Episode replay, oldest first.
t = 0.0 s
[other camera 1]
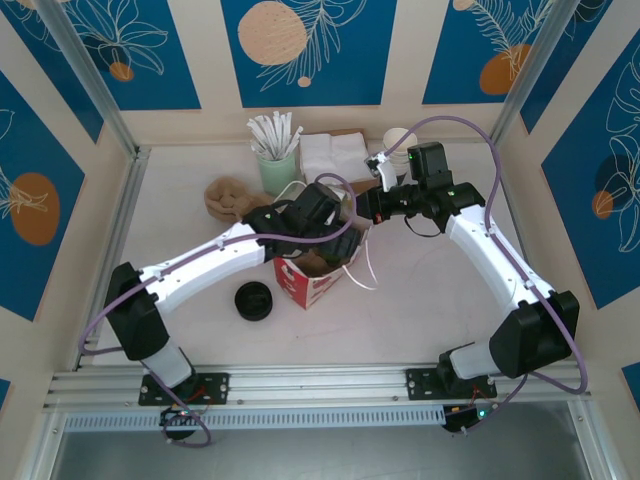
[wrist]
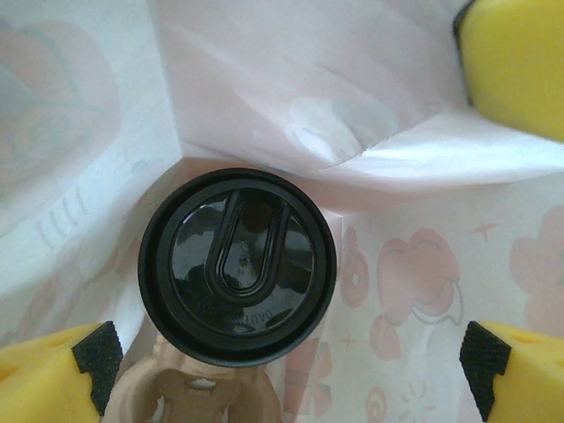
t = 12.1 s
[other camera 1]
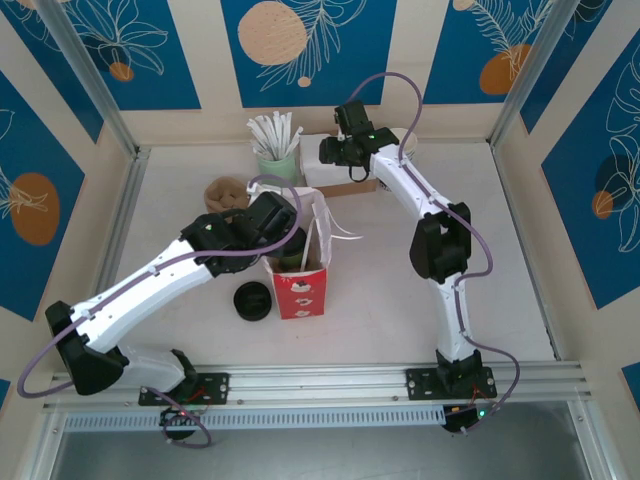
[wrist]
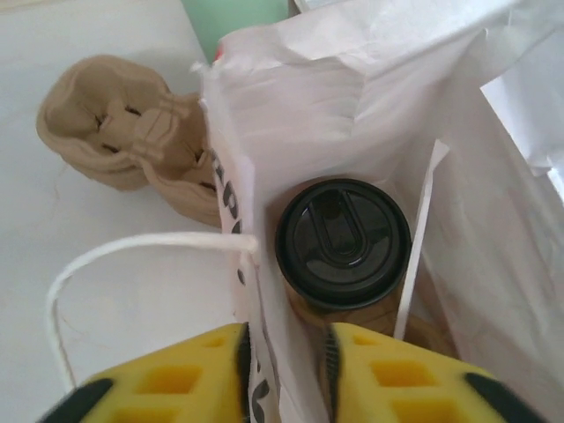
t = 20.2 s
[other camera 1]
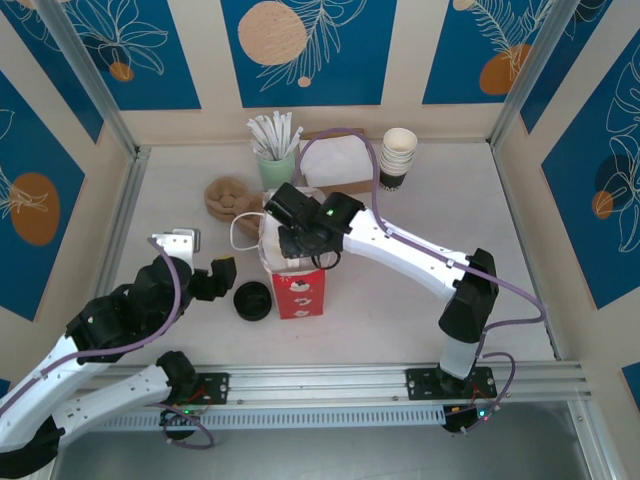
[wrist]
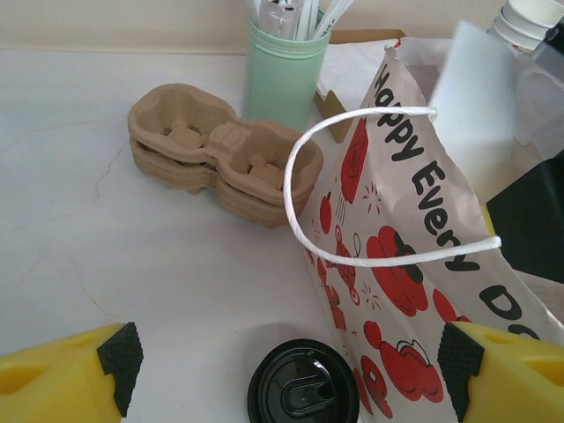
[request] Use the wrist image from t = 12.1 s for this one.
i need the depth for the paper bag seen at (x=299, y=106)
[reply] 0.141 meters.
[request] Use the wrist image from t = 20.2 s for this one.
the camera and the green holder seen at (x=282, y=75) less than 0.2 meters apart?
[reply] No.
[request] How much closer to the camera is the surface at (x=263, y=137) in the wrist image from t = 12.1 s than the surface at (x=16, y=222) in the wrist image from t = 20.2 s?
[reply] 0.239 meters.
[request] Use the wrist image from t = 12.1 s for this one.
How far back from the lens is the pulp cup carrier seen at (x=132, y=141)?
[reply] 0.299 meters.
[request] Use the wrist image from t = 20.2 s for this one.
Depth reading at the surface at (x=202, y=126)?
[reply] 0.422 meters.
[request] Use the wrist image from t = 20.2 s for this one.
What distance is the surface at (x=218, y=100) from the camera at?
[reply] 0.412 meters.
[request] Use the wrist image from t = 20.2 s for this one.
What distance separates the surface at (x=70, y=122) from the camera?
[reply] 0.484 meters.
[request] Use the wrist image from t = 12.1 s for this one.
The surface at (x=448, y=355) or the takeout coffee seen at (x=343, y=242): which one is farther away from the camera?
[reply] The surface at (x=448, y=355).
